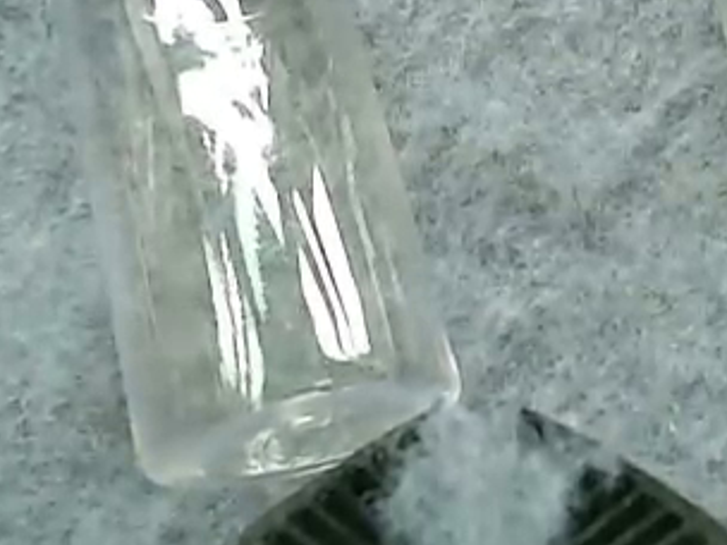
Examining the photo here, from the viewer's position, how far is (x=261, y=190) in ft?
0.477

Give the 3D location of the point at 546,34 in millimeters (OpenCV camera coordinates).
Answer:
(30, -40, 178)

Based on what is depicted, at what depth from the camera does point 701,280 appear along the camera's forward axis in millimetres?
159

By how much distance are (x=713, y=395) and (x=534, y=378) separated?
27mm

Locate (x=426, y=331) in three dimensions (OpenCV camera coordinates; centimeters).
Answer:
(1.0, 0.9, 16.5)

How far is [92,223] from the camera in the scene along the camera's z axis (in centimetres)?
18.5

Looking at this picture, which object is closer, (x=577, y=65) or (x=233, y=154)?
(x=233, y=154)

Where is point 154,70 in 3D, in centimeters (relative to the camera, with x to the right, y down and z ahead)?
(-2.8, -2.7, 15.1)

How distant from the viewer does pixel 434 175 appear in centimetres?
17.4

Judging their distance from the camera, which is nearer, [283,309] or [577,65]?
[283,309]

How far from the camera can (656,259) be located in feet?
0.531

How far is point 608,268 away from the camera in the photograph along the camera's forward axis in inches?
6.42

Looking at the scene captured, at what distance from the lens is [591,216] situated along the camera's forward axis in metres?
0.166

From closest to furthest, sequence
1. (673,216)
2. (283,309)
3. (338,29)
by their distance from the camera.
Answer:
(283,309)
(673,216)
(338,29)

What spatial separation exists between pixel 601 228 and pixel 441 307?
2.8 cm

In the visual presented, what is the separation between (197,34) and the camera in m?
0.153

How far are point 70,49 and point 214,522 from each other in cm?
8.7

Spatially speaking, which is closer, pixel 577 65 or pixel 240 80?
pixel 240 80

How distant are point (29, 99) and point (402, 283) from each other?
75 millimetres

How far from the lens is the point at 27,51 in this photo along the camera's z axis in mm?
198

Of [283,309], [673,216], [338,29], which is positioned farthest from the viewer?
[338,29]

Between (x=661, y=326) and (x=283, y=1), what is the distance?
81 mm
